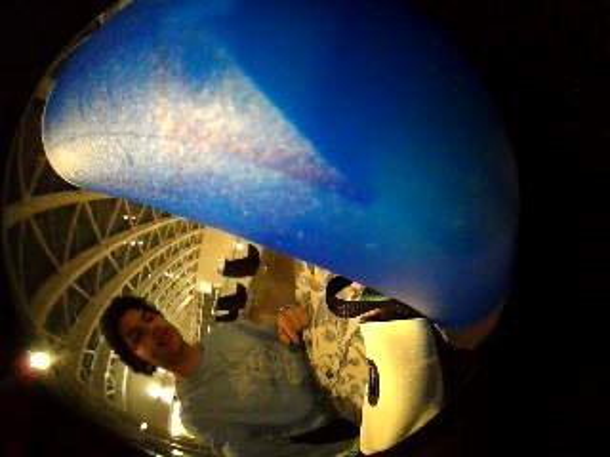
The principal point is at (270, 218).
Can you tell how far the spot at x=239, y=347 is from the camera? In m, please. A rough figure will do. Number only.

0.37

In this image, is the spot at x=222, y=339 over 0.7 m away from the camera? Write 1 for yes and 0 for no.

0

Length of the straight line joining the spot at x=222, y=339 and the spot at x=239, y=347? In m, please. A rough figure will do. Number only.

0.07

